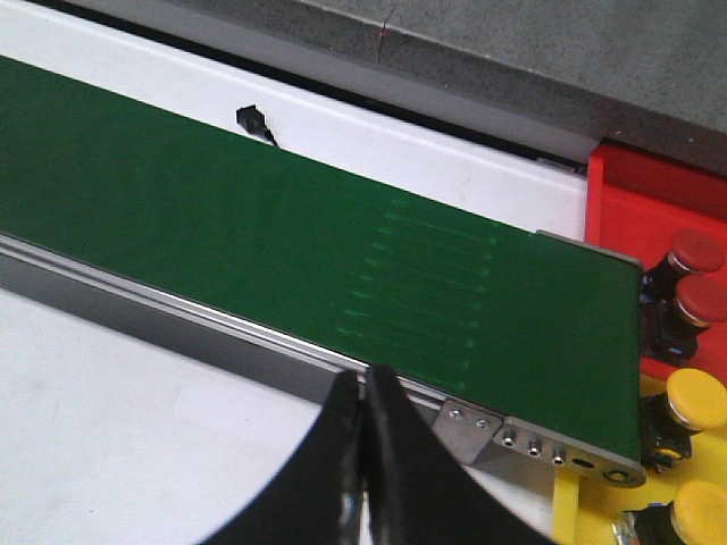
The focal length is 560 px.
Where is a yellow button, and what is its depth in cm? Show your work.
Location: (698, 396)
Edges: (696, 369), (696, 429)
Size in pixels = 429 - 369 = 60 px
Physical size ~ 3.5 cm
Distance from the camera = focal length * physical size / size in pixels = 560 * 3.5 / 60 = 32.7 cm
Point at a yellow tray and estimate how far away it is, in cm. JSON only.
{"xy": [586, 504], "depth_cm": 35.1}
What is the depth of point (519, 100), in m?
0.510
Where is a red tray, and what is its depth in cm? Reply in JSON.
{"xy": [644, 198], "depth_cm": 54.5}
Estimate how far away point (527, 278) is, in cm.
37.2
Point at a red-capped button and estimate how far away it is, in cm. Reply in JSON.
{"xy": [695, 249], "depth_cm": 40.2}
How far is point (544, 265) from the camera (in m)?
0.381
